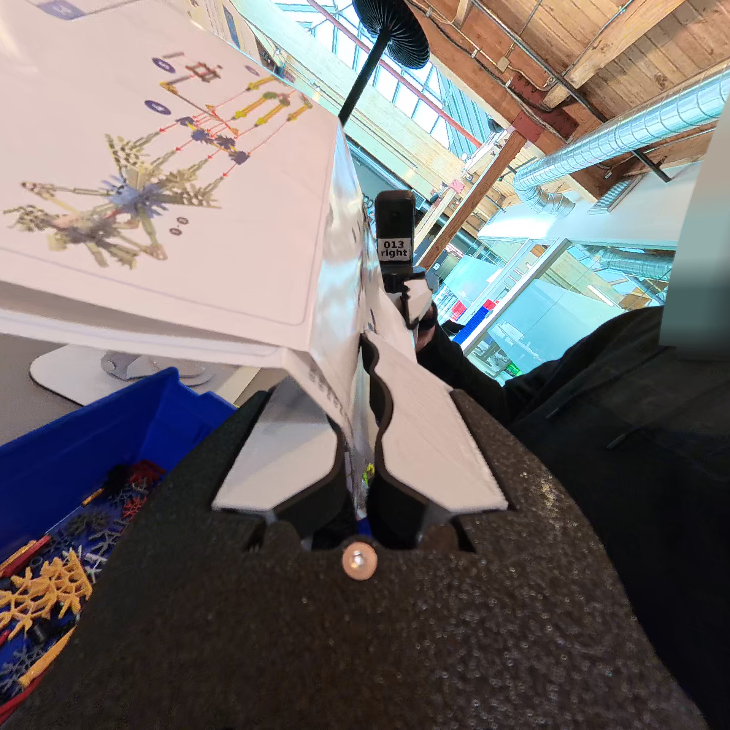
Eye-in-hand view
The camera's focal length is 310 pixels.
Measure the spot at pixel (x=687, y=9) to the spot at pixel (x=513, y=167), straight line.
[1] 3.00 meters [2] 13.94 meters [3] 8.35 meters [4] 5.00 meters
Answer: 1
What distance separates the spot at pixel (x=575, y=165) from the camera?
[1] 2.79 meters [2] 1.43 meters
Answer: 1
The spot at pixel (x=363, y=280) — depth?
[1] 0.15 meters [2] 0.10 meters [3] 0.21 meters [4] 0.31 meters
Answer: 1
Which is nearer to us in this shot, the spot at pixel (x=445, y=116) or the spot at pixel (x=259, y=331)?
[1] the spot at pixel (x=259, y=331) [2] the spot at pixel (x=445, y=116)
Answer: 1
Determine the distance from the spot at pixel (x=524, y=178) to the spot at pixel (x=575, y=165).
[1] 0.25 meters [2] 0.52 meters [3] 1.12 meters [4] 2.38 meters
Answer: 3
